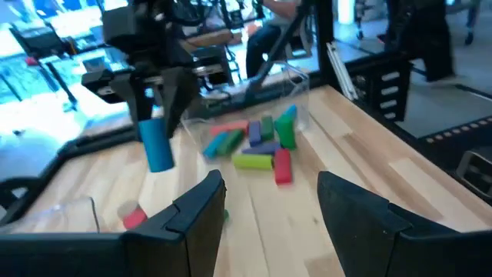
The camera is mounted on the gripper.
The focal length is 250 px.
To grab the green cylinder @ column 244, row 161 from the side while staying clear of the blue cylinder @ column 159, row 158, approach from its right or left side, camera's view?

Right

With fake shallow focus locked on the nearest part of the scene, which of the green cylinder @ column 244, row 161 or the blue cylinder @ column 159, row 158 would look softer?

The green cylinder

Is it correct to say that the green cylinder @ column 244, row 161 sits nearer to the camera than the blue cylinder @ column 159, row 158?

No

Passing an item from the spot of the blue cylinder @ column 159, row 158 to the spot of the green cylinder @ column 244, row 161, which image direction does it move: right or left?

Right

